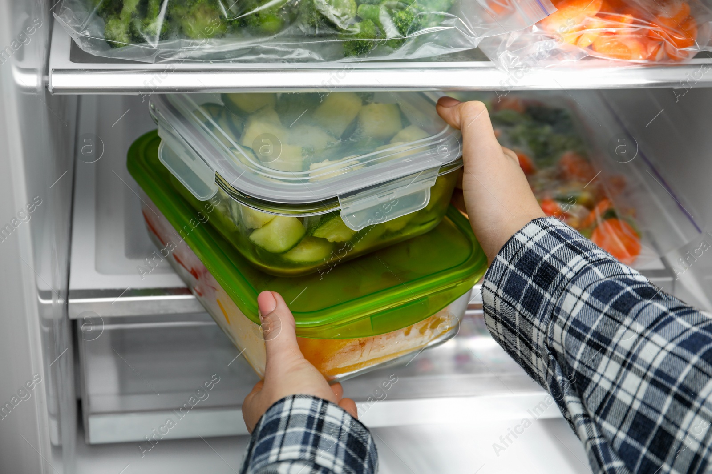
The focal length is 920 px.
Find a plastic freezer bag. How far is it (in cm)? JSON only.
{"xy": [569, 173], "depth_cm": 68.3}
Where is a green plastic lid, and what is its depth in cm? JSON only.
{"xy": [341, 288], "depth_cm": 54.4}
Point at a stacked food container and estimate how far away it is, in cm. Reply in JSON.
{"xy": [313, 217], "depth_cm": 51.7}
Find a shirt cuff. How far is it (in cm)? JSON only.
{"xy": [539, 287], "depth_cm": 50.0}
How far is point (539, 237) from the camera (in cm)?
50.8
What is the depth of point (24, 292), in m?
0.473
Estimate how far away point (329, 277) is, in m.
0.553
